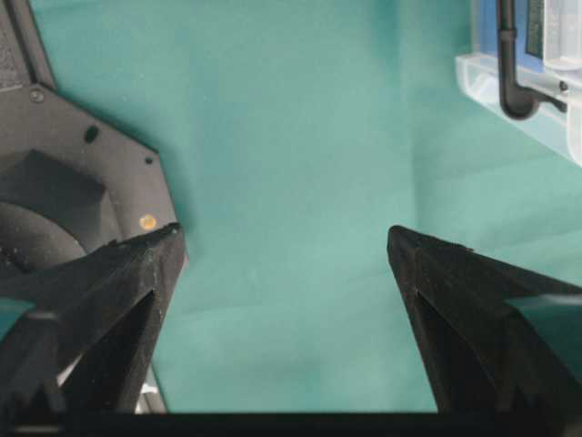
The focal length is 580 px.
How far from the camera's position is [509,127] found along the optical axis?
1.438 ft

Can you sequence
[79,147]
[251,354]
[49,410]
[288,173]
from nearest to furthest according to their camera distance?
[49,410], [79,147], [288,173], [251,354]

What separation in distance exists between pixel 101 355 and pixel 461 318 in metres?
0.080

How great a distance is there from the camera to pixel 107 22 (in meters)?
0.368

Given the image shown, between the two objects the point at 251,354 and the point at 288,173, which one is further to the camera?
the point at 251,354

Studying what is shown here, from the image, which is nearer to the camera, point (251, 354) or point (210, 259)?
point (210, 259)

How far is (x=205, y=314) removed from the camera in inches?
18.52

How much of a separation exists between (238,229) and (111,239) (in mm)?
94

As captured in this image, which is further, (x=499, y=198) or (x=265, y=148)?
(x=499, y=198)

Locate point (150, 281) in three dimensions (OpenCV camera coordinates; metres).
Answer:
(-0.031, 0.016, 0.139)

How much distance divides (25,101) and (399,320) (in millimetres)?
337

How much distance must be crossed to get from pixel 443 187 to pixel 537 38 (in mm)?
159

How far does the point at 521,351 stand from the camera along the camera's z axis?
0.089 meters

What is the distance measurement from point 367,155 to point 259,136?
0.082 meters

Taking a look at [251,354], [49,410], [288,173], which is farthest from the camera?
[251,354]

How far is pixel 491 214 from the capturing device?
467 millimetres

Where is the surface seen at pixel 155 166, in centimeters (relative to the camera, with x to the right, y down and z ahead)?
(-8.6, -3.3, 39.5)

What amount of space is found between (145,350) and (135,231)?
289 mm

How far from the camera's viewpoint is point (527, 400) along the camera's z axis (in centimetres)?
8.8

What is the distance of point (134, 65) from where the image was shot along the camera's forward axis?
381 mm

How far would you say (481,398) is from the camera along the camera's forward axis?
0.122 metres

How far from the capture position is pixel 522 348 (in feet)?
0.292

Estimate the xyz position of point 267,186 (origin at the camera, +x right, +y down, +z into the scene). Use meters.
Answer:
(-0.010, -0.021, 0.430)
